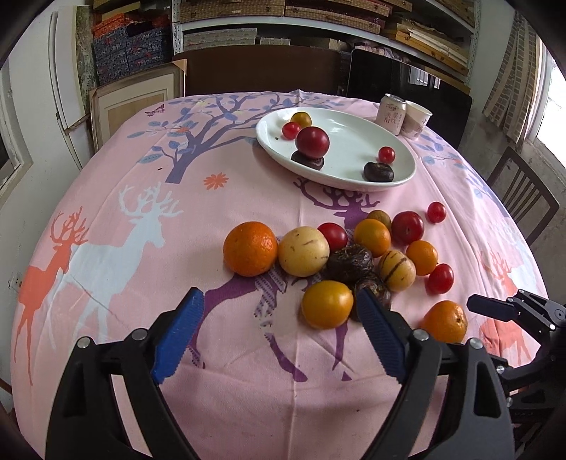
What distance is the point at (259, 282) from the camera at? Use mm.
183 millimeters.

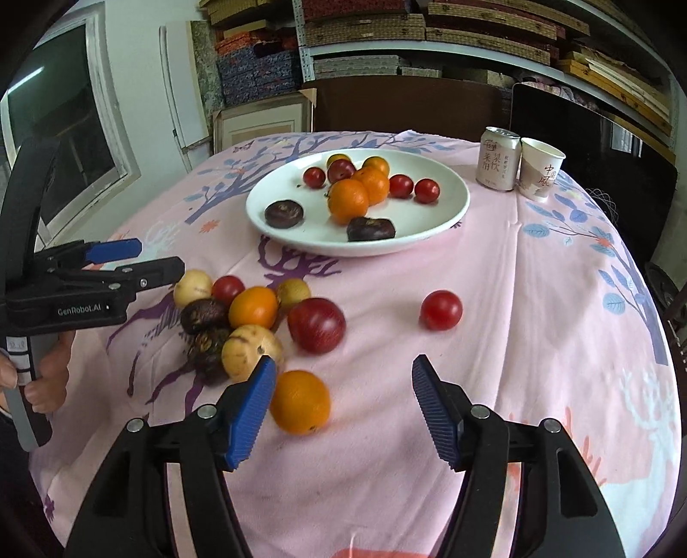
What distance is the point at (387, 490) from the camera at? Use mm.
113 millimeters.

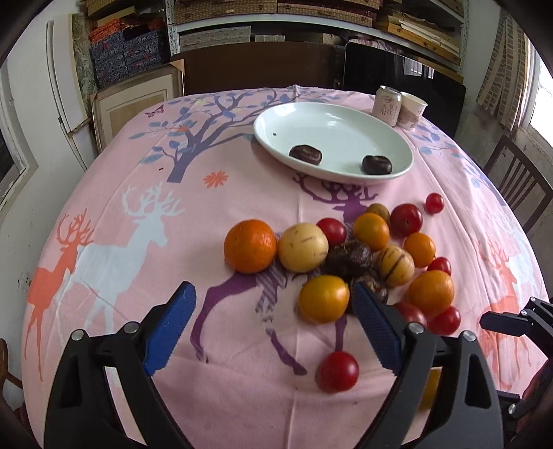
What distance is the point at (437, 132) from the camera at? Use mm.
399 millimeters.

